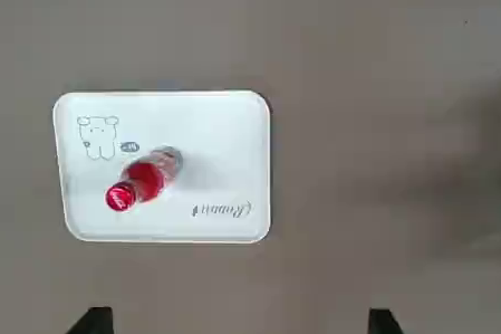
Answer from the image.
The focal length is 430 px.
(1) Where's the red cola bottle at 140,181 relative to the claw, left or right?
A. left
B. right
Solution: A. left
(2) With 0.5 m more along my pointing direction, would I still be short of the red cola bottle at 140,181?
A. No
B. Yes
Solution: A. No
